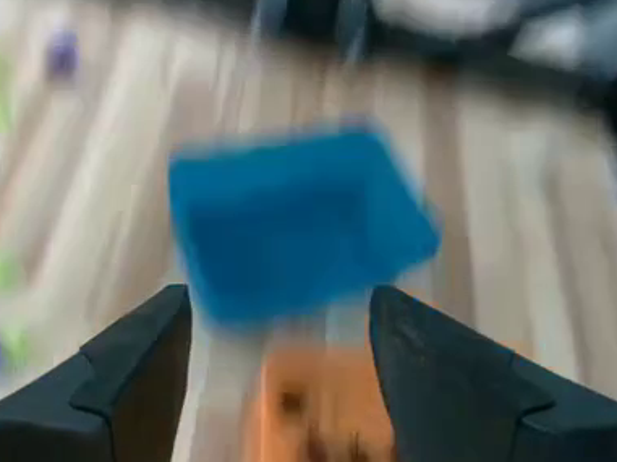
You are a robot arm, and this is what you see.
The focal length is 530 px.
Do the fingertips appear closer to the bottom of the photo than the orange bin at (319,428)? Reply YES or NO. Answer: NO.
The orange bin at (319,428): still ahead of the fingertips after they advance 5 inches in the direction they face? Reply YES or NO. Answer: YES.
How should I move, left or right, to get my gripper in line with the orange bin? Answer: right
